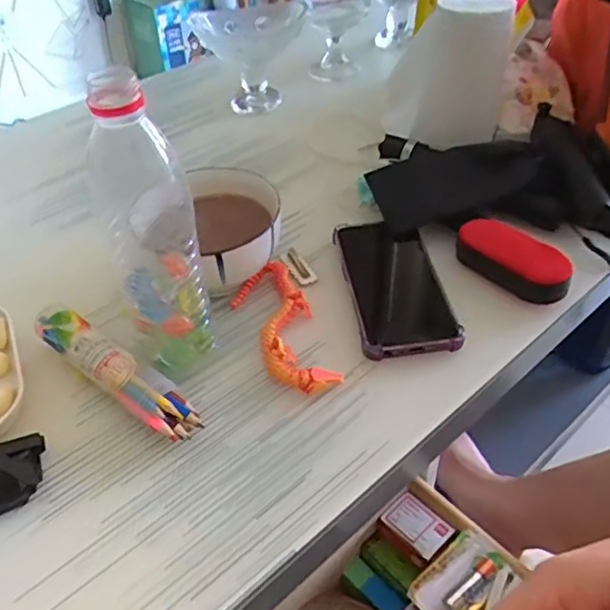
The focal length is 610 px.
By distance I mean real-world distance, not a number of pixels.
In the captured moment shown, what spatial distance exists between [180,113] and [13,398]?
1.467ft

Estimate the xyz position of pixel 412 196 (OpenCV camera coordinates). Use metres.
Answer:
(0.095, -0.096, 0.535)

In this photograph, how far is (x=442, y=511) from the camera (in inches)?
20.25

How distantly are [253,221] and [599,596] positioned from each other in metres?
0.391

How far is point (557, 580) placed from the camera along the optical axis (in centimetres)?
23.9

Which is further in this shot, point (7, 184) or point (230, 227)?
point (7, 184)

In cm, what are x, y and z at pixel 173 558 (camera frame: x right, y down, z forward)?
(-8.0, 15.4, 36.7)

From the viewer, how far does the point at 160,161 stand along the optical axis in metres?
0.366

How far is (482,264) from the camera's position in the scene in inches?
19.43

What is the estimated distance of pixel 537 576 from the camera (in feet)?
0.799

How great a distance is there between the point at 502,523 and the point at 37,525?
0.419 metres

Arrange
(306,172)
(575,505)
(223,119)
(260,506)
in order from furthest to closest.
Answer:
(223,119), (306,172), (575,505), (260,506)

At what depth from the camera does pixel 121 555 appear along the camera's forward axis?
369 mm

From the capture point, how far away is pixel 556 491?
20.40 inches

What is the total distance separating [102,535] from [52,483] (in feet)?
0.177

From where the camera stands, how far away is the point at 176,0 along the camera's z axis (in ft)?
4.499

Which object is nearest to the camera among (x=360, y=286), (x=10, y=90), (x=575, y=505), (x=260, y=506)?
(x=260, y=506)

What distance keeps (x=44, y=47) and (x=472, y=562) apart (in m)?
1.391

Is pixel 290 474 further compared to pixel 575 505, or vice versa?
pixel 575 505

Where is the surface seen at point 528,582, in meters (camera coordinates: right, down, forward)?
(0.090, 0.113, 0.245)

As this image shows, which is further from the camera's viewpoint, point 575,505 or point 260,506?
point 575,505

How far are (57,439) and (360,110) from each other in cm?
44.9

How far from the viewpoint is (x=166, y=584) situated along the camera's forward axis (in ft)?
1.168
